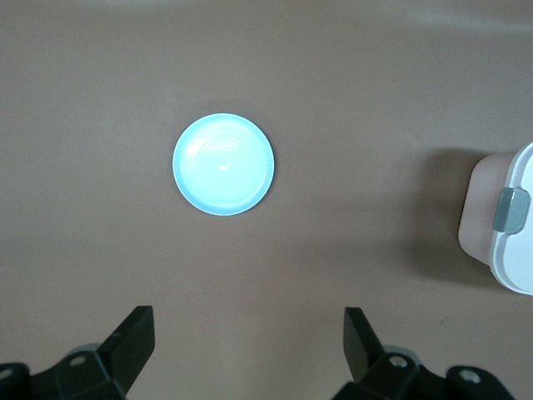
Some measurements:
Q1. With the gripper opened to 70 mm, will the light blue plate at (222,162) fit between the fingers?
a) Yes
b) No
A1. b)

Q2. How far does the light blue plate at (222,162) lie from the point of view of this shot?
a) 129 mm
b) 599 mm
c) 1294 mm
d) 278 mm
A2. b)

